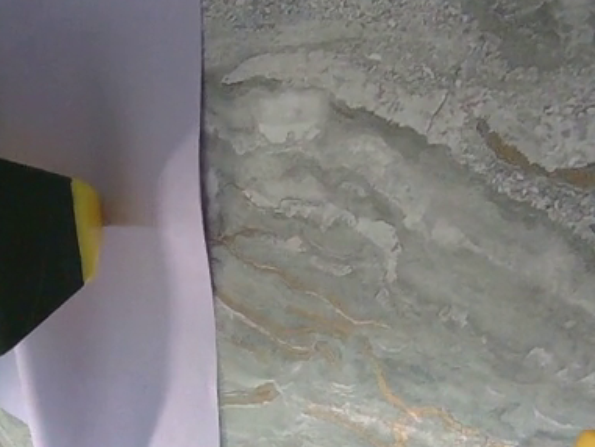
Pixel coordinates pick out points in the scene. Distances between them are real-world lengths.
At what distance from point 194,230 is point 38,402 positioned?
135 millimetres

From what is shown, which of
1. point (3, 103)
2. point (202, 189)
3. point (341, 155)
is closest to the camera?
point (341, 155)

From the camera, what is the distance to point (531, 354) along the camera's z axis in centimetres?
15.2

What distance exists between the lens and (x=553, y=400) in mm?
150

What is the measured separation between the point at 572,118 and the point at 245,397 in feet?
0.430

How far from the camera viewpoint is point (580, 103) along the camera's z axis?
0.139 metres

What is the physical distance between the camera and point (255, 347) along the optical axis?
0.199m

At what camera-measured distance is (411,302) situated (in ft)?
0.548

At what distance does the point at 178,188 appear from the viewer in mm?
208

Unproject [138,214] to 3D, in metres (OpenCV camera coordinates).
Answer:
(-0.058, -0.003, 0.220)

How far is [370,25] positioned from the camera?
0.534ft

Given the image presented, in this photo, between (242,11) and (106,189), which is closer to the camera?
(242,11)

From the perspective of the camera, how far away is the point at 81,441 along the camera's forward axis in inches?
10.22

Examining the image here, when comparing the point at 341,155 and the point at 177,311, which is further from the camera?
the point at 177,311

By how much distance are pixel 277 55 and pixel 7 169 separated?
3.32 inches

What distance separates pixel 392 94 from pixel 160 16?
0.088 m

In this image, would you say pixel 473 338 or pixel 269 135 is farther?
pixel 269 135

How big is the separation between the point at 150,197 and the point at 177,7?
6.5 centimetres

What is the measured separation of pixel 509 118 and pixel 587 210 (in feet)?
0.090

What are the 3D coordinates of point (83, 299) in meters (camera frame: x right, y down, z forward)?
(-0.088, 0.031, 0.245)

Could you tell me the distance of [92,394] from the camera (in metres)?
0.251

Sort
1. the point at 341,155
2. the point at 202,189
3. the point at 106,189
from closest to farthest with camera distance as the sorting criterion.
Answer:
the point at 341,155
the point at 202,189
the point at 106,189

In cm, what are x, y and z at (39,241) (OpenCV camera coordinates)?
(-7.8, 0.5, 18.0)
